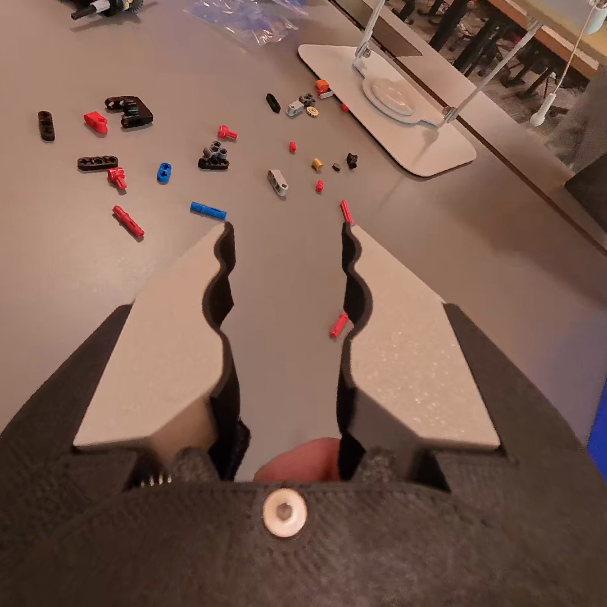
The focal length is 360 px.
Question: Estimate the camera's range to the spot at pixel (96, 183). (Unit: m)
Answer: Approximately 0.21 meters.

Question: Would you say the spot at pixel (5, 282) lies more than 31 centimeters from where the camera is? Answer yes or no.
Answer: No

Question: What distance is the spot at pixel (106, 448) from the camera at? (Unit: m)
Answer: About 0.06 meters.

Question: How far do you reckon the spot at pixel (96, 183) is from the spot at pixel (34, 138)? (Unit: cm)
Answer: About 5 centimeters, straight-line.

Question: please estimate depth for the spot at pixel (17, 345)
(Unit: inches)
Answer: It's about 6 inches away.

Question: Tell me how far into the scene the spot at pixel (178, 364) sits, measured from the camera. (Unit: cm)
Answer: Estimated at 8 centimeters.

